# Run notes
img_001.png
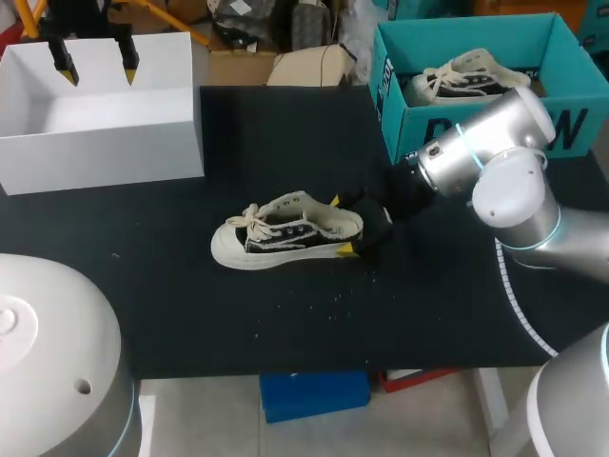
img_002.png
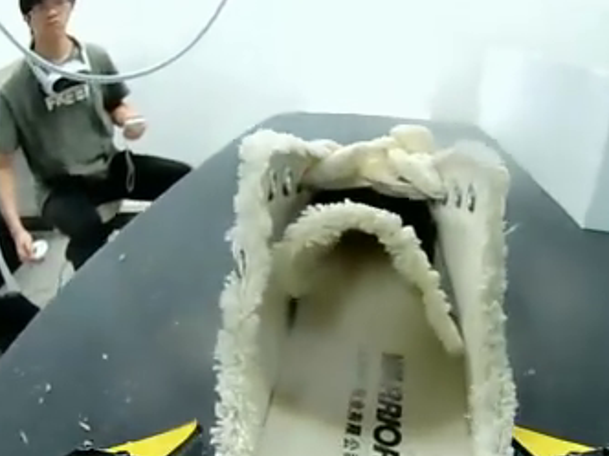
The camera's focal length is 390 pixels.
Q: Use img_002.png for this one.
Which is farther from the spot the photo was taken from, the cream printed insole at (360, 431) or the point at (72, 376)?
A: The point at (72, 376).
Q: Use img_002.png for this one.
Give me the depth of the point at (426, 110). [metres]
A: 1.282 m.
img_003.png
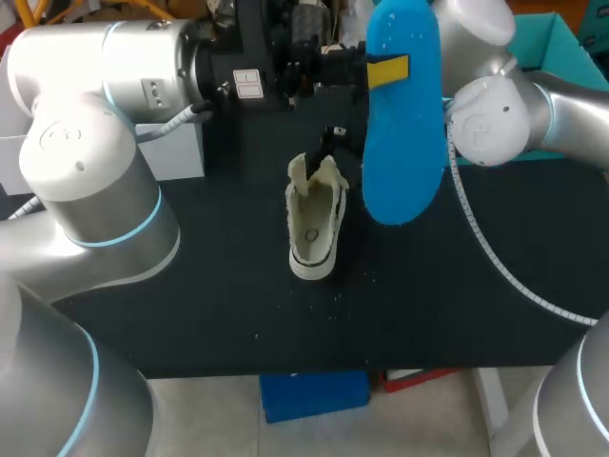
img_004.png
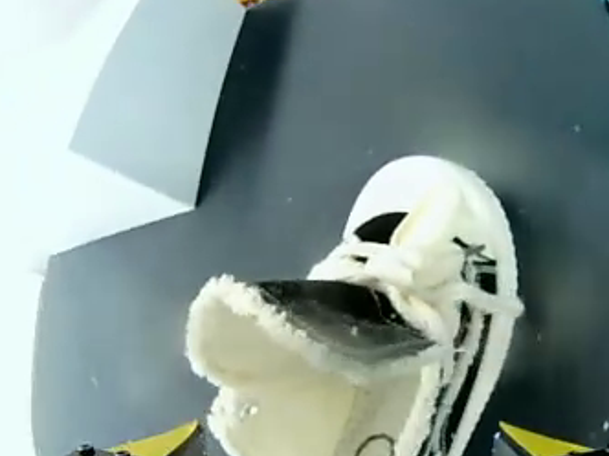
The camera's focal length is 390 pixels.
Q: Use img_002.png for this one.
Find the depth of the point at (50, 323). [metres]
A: 0.202 m.
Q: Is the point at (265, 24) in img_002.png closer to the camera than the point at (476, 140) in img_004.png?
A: No.
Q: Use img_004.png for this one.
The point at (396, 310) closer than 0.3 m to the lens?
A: Yes.
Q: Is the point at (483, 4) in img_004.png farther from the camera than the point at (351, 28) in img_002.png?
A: No.
